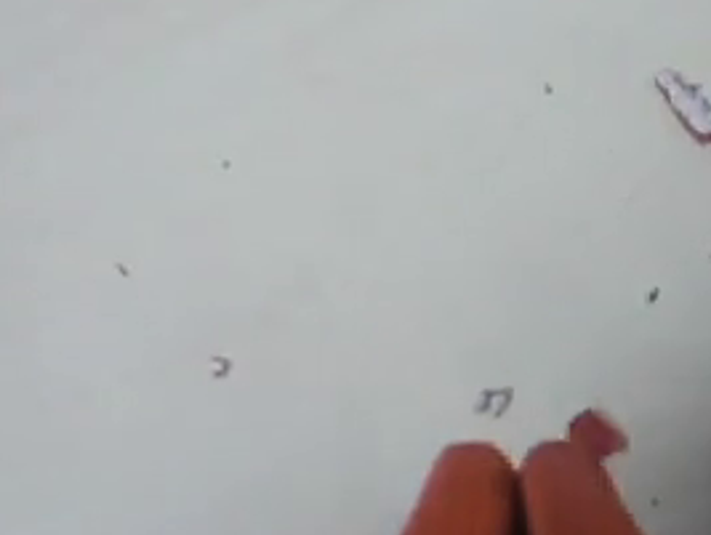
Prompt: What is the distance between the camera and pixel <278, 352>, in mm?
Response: roughly 180 millimeters

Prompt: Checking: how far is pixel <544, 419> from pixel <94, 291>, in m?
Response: roughly 0.064 meters

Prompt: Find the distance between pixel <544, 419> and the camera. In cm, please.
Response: roughly 17.4 centimeters

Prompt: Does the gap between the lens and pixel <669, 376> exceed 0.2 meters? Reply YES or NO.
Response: NO

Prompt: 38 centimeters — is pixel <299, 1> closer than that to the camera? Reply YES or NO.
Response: YES

